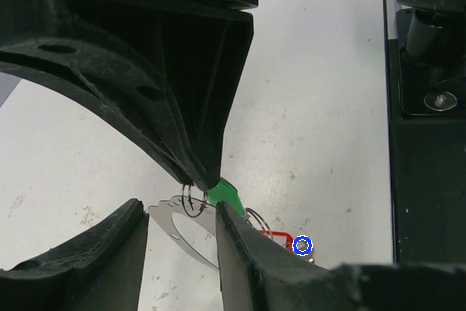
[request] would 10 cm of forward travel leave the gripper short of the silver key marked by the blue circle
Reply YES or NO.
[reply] NO
